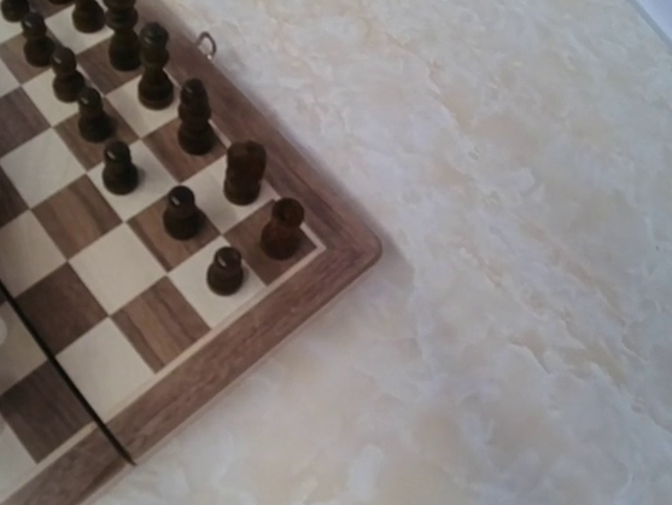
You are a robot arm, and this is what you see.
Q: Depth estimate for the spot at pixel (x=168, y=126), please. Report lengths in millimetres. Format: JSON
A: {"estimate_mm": 282}
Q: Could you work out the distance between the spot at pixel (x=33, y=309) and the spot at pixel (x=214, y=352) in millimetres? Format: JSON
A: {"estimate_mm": 77}
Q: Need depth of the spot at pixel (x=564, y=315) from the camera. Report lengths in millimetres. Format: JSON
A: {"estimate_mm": 318}
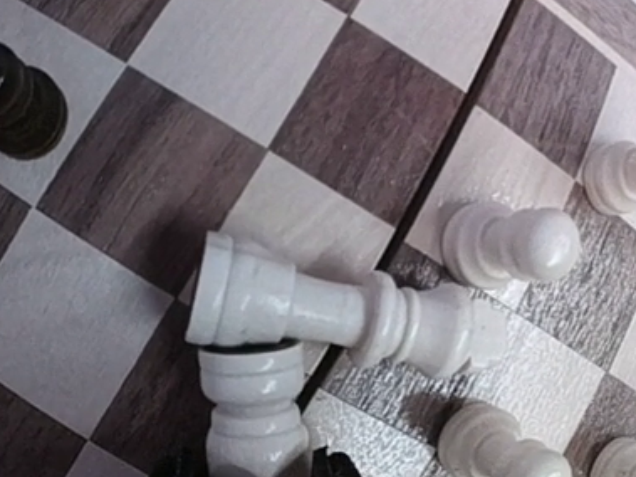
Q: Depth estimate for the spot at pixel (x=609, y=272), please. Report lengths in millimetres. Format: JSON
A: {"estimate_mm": 120}
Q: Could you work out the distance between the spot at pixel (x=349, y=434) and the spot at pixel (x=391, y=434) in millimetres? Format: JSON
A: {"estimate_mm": 8}
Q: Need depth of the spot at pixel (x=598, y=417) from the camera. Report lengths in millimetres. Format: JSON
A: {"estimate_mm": 119}
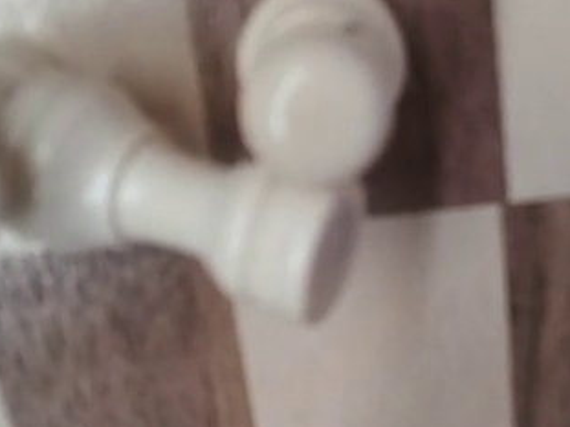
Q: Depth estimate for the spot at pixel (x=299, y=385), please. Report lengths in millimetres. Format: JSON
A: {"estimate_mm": 105}
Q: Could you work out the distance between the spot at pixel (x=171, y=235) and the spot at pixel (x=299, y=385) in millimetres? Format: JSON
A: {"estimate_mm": 33}
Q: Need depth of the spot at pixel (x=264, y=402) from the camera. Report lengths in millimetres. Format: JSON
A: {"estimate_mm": 106}
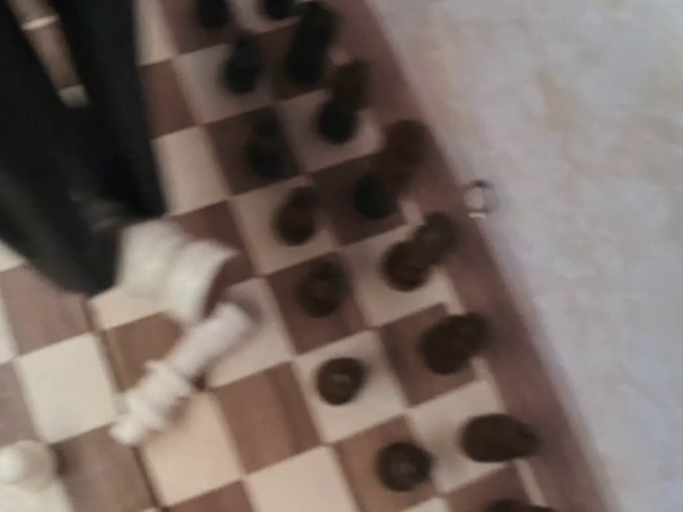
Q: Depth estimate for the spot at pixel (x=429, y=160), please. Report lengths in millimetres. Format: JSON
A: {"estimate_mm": 283}
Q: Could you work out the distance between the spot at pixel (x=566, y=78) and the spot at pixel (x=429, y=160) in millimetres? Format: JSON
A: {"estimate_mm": 100}
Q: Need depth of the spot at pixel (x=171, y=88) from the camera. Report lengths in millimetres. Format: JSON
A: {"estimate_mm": 271}
